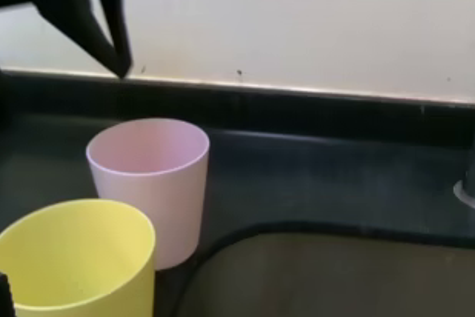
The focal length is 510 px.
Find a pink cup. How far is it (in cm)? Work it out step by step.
Position in the image: (148, 190)
Opposite edges: (99, 194), (205, 194)
Size in pixels = 205 - 99 = 106 px
True size ≈ 6.3 cm
Depth = focal length * true size / size in pixels = 510 * 6.3 / 106 = 30.3 cm
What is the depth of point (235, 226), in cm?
36.8
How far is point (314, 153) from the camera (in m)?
0.462
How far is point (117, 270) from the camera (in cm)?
26.5
